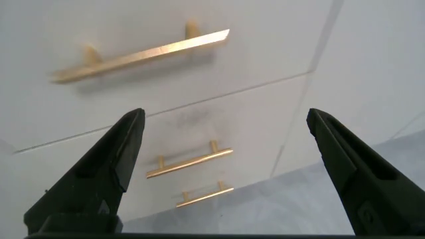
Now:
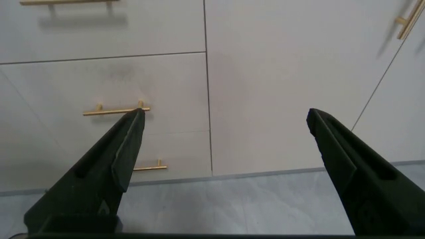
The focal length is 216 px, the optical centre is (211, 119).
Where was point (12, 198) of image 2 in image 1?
out of view
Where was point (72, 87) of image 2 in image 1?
hidden
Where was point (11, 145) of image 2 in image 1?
hidden
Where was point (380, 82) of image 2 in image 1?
out of view
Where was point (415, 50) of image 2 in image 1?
out of view
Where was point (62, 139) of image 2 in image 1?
hidden
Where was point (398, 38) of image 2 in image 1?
out of view
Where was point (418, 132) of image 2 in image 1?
out of view
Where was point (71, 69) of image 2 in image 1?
hidden
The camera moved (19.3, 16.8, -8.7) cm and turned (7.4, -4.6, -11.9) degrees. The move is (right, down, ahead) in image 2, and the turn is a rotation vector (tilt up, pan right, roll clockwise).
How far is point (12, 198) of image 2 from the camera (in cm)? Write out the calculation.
Same point in image 1: out of view, so can't triangulate
Depth by eye ≈ 79.4 cm
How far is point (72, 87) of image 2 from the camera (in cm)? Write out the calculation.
Same point in image 1: hidden, so can't triangulate
Depth by eye ≈ 45.1 cm
